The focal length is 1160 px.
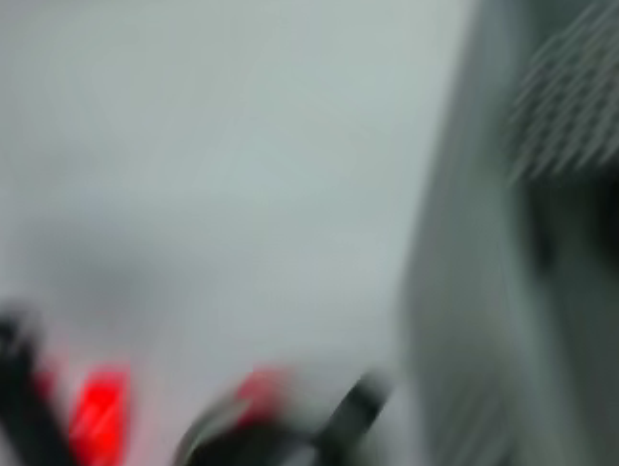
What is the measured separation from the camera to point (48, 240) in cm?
47.8

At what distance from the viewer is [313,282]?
476 millimetres

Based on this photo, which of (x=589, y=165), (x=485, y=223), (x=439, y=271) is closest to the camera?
(x=485, y=223)

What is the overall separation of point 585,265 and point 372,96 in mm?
119

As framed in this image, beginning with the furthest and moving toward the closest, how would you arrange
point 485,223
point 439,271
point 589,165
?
point 589,165, point 439,271, point 485,223

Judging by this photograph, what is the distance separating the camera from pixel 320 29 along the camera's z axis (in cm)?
53.9

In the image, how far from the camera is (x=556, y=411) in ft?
0.957

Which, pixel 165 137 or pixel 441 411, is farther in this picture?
pixel 165 137

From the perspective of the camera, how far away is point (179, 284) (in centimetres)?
47.2

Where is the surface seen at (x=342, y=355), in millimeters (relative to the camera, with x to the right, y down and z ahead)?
(13, 48, 462)

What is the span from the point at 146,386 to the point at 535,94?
18.5 centimetres

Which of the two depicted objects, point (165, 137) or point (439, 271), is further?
point (165, 137)

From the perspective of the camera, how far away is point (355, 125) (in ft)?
1.686

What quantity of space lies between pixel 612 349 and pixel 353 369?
0.334 ft

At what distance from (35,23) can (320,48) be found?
0.437ft

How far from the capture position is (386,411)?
0.452 m

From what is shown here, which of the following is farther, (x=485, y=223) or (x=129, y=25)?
(x=129, y=25)

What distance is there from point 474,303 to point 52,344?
0.178 m

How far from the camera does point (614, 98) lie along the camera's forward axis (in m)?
0.451

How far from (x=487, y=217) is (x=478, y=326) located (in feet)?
0.133

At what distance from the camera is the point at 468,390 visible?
386mm

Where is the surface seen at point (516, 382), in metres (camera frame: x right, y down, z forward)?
(0.057, 0.041, 0.329)

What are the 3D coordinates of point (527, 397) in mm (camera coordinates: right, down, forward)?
(59, 44, 321)
